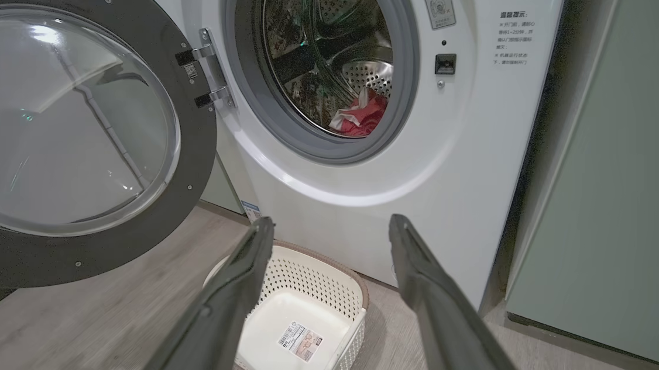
The image puts the washing machine at x=469, y=142 at a depth of 338 millimeters.
The depth of pixel x=336, y=145 is 514 millimeters.
From the viewpoint, pixel x=271, y=199 is farther than pixel x=100, y=101 by approximately 256 millimeters.
